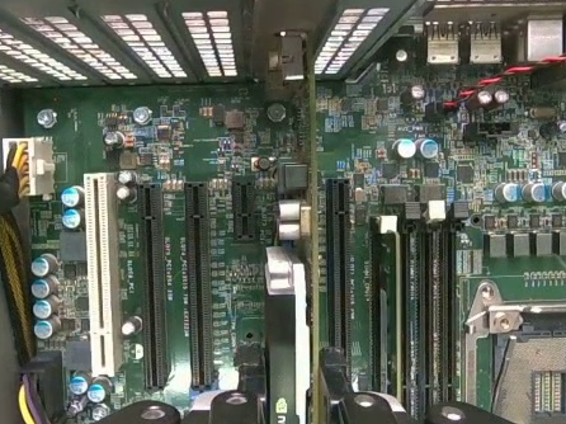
### Is pixel (375, 305) nearer the camera than the thin dark gpu card @ (291, 304), or is it the reverse?
thin dark gpu card @ (291, 304)

### Estimate depth: pixel (470, 93). Report lengths in mm. Roughly is fine.
195

### Depth to pixel (239, 340), please. Report lengths in mm. Roughly is fine.
224

### The thin dark gpu card @ (291, 304) and pixel (330, 118): distance, in mm? Roughly is fine.
100

### Could you tell me how far apart pixel (470, 93) and pixel (443, 302) really are, in mm? Roughly is fine.
92

